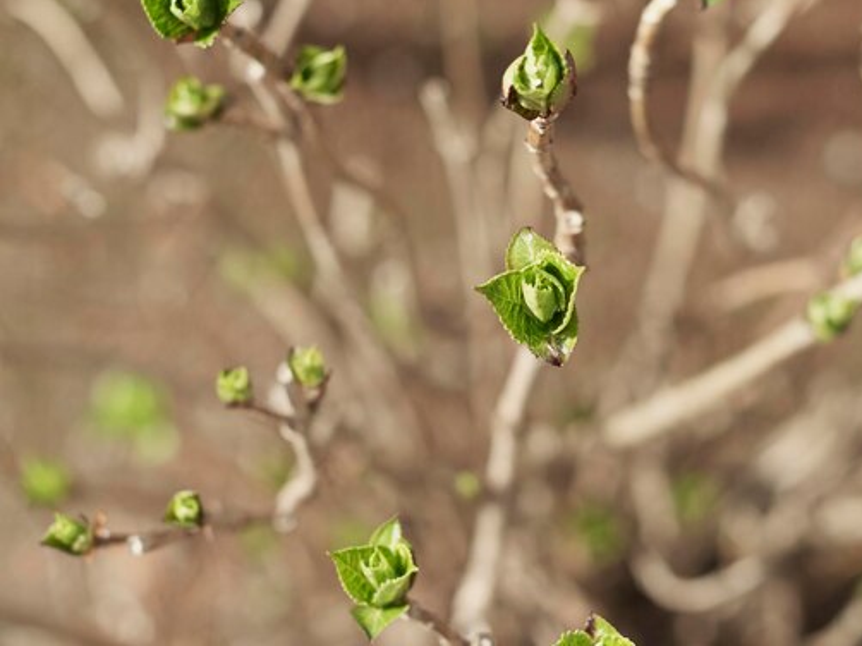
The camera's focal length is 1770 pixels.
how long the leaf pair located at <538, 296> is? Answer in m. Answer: Around 0.026 m, longest side.
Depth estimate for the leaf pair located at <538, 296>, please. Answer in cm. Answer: Roughly 32.9 cm from the viewpoint.
